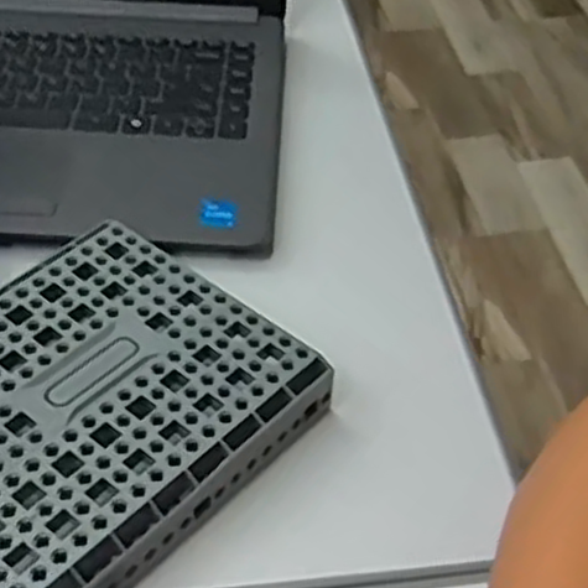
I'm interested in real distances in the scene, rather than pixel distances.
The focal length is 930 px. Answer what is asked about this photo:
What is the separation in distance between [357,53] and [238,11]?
8.2 cm

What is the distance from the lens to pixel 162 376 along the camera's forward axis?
0.399 meters

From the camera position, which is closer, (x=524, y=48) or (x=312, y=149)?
(x=312, y=149)

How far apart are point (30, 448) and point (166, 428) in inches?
2.18

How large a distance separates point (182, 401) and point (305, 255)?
0.132 m

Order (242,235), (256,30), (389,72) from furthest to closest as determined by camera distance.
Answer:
1. (389,72)
2. (256,30)
3. (242,235)

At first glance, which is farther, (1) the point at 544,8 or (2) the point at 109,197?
(1) the point at 544,8

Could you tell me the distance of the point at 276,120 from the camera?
56.8cm

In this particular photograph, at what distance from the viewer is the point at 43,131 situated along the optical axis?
54.1 cm

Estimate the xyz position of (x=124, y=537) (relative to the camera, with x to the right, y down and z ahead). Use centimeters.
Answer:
(-6.6, 9.4, 35.0)

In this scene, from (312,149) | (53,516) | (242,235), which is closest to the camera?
(53,516)

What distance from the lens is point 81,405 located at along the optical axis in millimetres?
385

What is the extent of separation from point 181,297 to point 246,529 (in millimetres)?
115

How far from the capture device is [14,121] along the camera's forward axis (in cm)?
54.6

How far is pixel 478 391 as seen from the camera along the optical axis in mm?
435

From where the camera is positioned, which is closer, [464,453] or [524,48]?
[464,453]

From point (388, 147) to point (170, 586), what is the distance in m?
0.296

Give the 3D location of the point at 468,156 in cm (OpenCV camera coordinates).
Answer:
(28.1, -21.7, 155.3)

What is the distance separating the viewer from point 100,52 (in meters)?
0.599

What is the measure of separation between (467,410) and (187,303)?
13.9cm

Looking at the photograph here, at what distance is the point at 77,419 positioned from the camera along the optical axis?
1.248 ft

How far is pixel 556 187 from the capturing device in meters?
1.508

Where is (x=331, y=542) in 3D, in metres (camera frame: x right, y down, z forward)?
(0.016, 0.104, 0.380)
